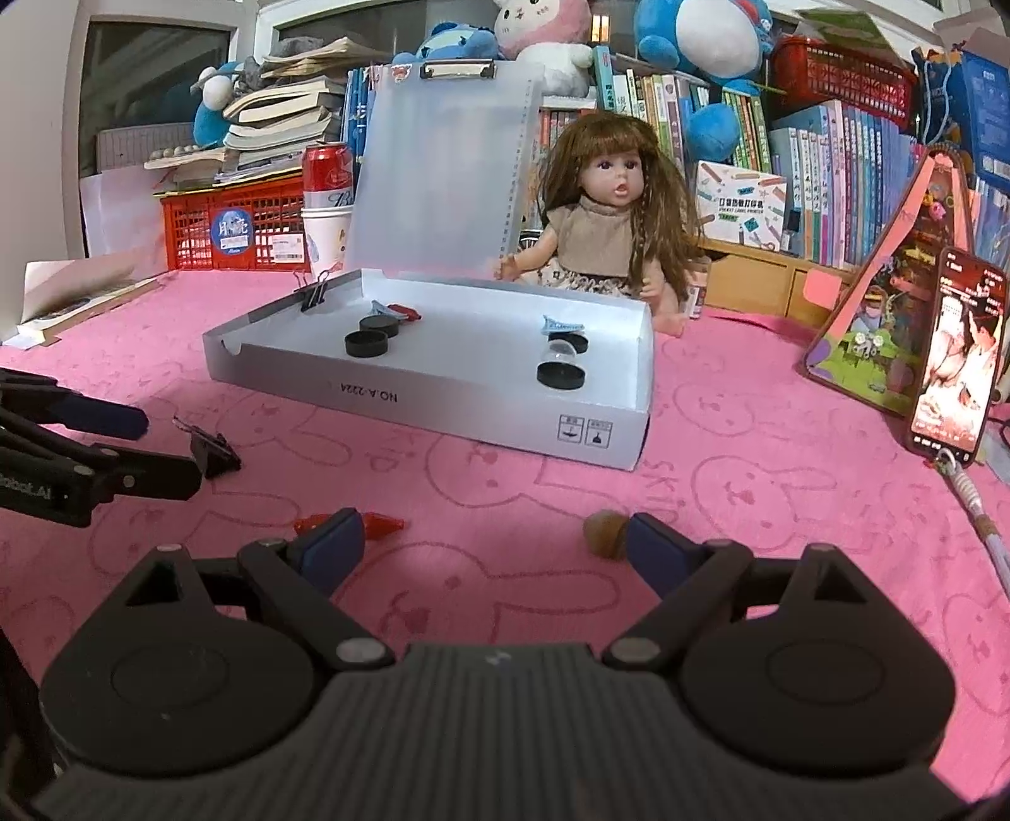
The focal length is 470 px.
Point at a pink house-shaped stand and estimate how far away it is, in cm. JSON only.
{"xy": [884, 316], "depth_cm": 31.0}
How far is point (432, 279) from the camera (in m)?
0.469
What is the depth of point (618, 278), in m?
0.489
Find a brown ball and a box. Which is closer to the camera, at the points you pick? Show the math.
Brown ball: pixel (603, 534), depth ~ 18.2 cm
Box: pixel (441, 405), depth ~ 25.1 cm
Compare the depths: 18.2 < 25.1
Closer: brown ball
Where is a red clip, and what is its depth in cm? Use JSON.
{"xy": [378, 525], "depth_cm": 18.3}
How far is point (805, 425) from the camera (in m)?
0.294
